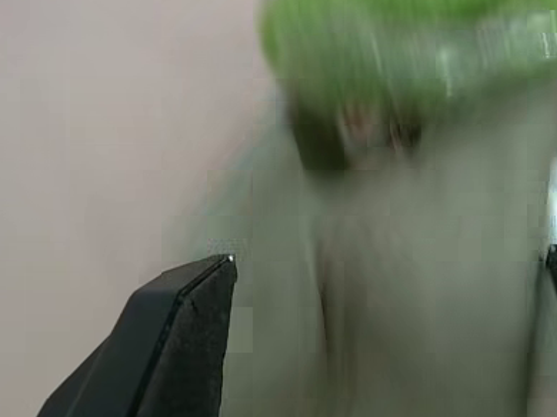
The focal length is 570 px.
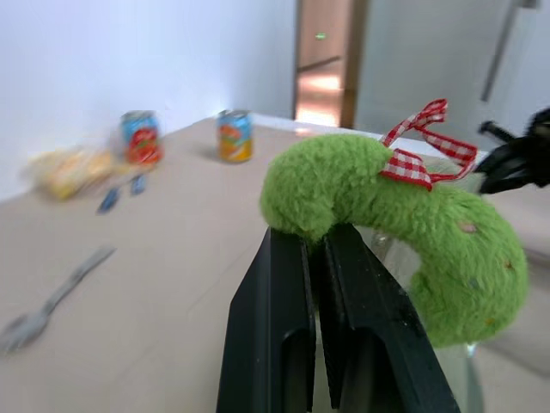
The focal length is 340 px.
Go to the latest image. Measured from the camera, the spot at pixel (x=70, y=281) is 13.8in away.
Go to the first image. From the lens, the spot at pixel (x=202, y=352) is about 3.2in away.
